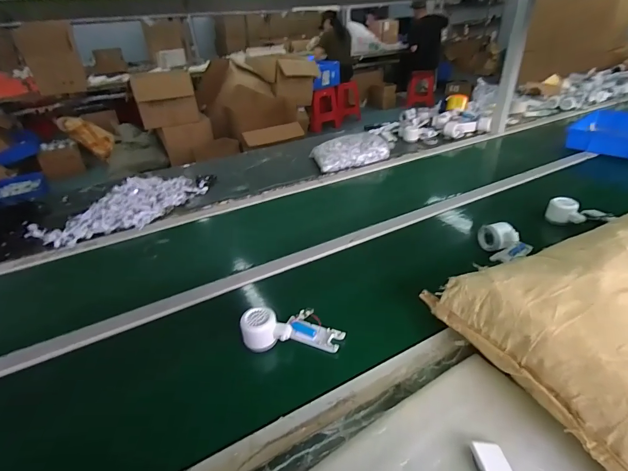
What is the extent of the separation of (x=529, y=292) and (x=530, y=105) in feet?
5.218

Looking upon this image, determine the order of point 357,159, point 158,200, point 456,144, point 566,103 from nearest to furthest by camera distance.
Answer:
point 158,200, point 357,159, point 456,144, point 566,103

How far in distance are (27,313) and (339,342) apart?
723 millimetres

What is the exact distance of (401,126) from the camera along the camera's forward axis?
1.500 m

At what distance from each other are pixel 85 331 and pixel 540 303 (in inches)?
29.87

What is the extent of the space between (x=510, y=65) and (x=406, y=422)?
137.6 cm

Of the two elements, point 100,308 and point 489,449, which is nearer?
point 489,449

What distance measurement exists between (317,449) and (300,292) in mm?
428

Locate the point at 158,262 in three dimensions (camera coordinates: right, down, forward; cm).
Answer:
(-43.2, 7.4, 97.3)

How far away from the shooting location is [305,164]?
131.0cm

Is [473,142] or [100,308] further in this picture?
[473,142]

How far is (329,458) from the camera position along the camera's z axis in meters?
0.439

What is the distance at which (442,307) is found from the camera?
0.559 metres

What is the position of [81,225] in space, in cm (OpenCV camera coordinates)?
(-61.1, -2.6, 92.3)

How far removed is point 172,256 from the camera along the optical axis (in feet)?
3.319

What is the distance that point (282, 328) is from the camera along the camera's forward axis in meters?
0.590

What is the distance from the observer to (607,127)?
1.350 m

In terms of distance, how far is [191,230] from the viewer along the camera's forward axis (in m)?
1.023

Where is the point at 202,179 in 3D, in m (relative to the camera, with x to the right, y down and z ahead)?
(-0.377, -0.187, 1.182)

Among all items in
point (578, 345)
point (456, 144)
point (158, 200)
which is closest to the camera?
point (578, 345)

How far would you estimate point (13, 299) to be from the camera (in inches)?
31.38

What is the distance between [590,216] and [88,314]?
1.261 metres

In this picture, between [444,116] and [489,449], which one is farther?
[444,116]
